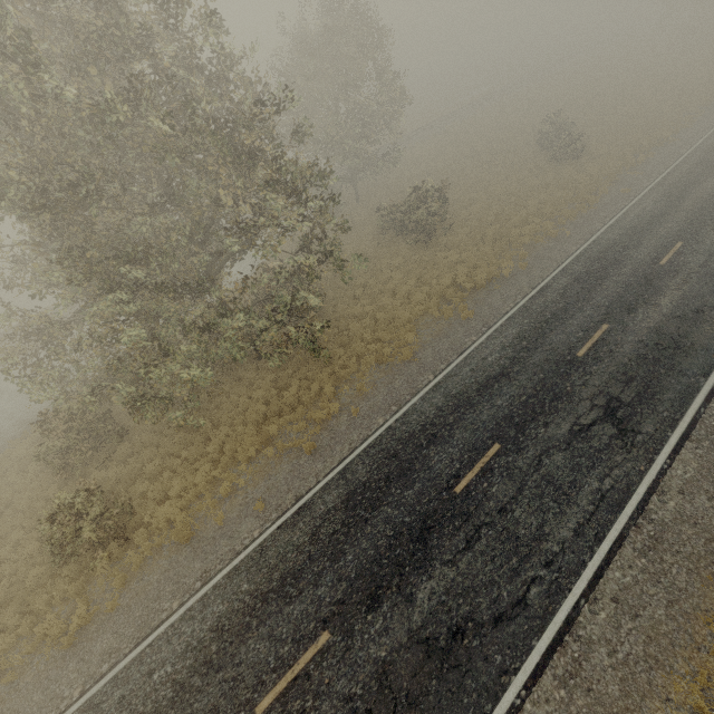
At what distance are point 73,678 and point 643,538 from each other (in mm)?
16210

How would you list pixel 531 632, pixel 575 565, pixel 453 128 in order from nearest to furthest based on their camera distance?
pixel 531 632 < pixel 575 565 < pixel 453 128

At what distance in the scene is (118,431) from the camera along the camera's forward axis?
16594mm

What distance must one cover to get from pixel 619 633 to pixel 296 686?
7.64 m

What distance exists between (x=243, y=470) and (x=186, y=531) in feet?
8.88

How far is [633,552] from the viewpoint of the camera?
9.10 metres

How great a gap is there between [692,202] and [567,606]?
73.4ft

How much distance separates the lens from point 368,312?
65.4 ft

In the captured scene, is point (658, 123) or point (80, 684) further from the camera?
point (658, 123)

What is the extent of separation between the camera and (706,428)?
428 inches

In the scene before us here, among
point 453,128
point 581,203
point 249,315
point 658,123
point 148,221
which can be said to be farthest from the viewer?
point 453,128

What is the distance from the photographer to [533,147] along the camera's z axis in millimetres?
32125

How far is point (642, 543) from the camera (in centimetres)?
920

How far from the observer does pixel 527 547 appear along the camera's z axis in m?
9.59

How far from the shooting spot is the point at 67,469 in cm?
1614

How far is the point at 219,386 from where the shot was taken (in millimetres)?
18344

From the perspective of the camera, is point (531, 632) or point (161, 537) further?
point (161, 537)

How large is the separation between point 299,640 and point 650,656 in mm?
8055

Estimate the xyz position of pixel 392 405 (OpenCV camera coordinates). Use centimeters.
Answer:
(144, 199, 1463)

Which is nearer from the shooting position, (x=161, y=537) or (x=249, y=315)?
(x=161, y=537)

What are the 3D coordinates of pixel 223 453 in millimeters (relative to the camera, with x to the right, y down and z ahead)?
(-5686, 4116, 15227)
